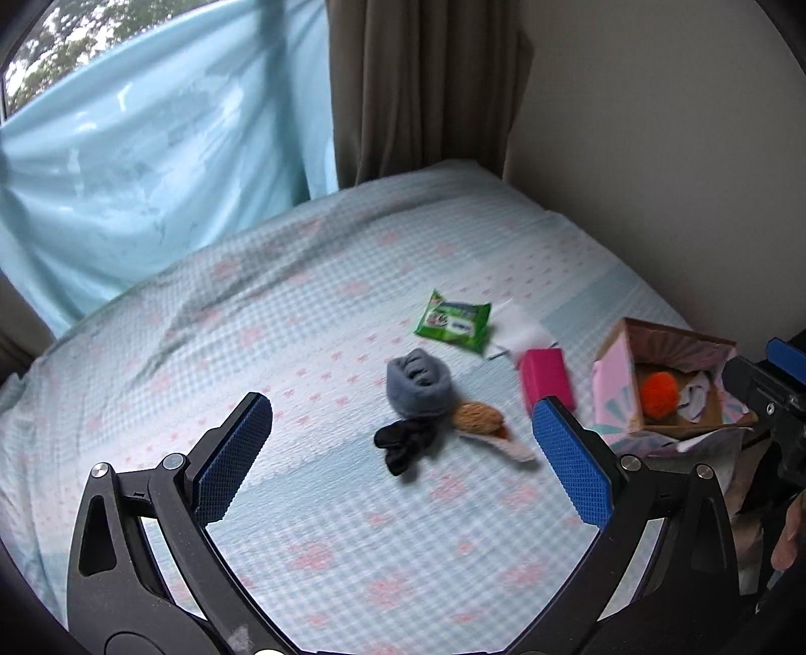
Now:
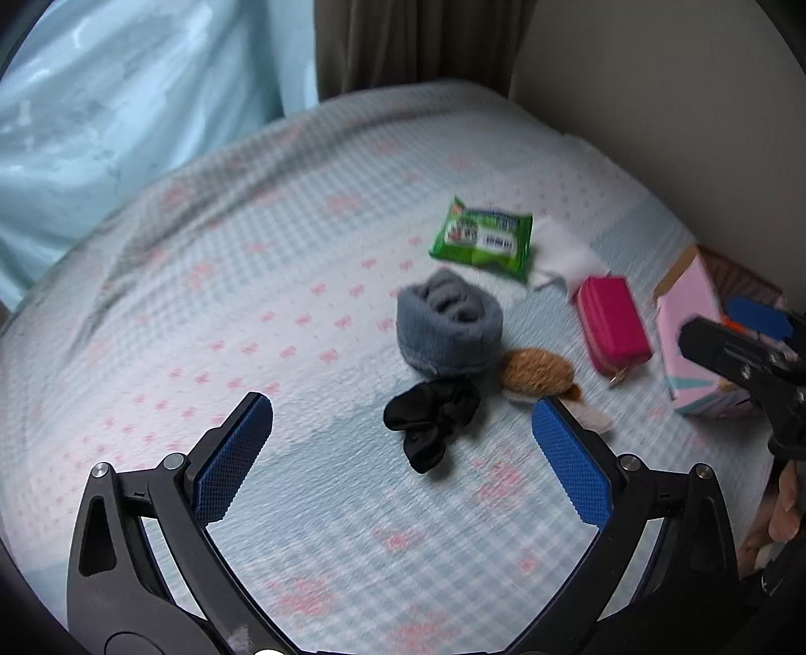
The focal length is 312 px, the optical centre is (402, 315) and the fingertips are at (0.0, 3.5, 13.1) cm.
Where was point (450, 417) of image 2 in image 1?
[416, 442]
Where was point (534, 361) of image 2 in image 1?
[471, 410]
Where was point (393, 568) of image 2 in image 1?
[373, 538]
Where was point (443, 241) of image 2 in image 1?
[423, 325]
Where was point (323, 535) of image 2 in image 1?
[331, 513]
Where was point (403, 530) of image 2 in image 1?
[382, 513]
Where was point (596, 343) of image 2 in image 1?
[529, 399]
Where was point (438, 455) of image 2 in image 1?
[406, 465]
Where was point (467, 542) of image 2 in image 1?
[423, 525]
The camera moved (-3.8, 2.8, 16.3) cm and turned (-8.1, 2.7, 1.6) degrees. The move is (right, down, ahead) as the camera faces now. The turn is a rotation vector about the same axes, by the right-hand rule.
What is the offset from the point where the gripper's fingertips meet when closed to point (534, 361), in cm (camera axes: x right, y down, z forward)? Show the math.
In image 1: (471, 410)
Lens distortion: small
Without the rotation = (471, 410) rotated by (8.1, -2.7, -1.6) degrees = (456, 361)
Disparity in x = 456 - 534 = -78 px
Pixels from centre = 456 - 402 = 54 px
Depth = (focal length × move right - pixels from centre × move ahead) / disparity = (312 × (-3.8) - 54 × 16.3) / (-78) = (-1185.6 - 880.2) / (-78) = -2065.8 / (-78) = 26.5 cm
Right of the camera ≈ 12.1 cm
Down from the camera ≈ 4.2 cm
Offset = (right, down, depth) - fingertips = (12.1, 4.2, 26.5) - (0.0, 3.5, 13.1) = (12.1, 0.7, 13.4) cm
Between the fingers? no
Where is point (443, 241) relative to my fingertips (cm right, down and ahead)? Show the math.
In image 1: (423, 325)
Lens distortion: too large to triangulate
Depth ≈ 35.5 cm
Right of the camera ≈ 4.7 cm
Down from the camera ≈ -8.6 cm
Offset = (right, down, depth) - fingertips = (4.7, -8.6, 35.5) - (0.0, 3.5, 13.1) = (4.7, -12.1, 22.4) cm
Between the fingers? no
